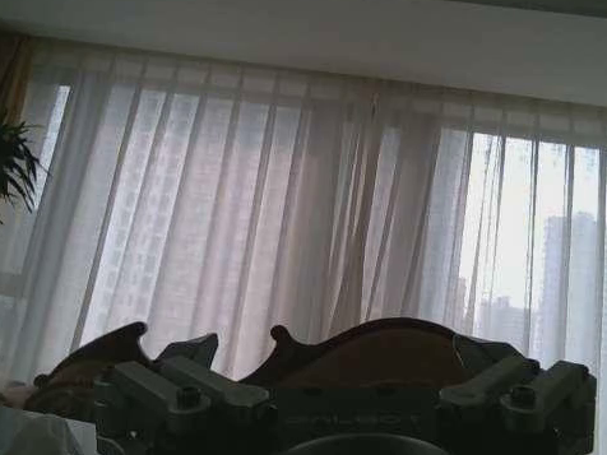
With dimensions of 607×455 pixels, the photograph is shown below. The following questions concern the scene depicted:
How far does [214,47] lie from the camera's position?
2498mm

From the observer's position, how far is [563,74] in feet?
7.156

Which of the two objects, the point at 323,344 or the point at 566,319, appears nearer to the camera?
the point at 323,344

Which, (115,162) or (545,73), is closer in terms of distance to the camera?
(545,73)

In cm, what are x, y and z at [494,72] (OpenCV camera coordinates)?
(87.2, -71.3, 226.2)

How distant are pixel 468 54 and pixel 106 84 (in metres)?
1.945

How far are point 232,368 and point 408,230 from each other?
3.670 ft

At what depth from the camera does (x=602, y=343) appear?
92.39 inches

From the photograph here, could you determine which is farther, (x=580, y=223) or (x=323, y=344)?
(x=580, y=223)

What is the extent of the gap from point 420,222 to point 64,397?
69.40 inches

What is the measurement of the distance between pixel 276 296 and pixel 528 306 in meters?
1.245

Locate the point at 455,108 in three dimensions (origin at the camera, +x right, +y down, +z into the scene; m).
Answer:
(0.823, -0.641, 2.679)

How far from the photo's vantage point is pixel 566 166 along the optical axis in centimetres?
255.8

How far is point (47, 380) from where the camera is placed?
1.863 metres

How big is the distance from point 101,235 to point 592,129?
2645 mm

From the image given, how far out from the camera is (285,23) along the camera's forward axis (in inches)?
85.21

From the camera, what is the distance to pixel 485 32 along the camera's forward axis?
1.975 metres

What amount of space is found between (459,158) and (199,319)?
157.9cm

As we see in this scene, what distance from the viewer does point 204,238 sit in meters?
2.591

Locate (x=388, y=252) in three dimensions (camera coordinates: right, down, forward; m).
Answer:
(0.431, 0.130, 2.533)

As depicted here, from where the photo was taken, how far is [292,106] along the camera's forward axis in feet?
8.909
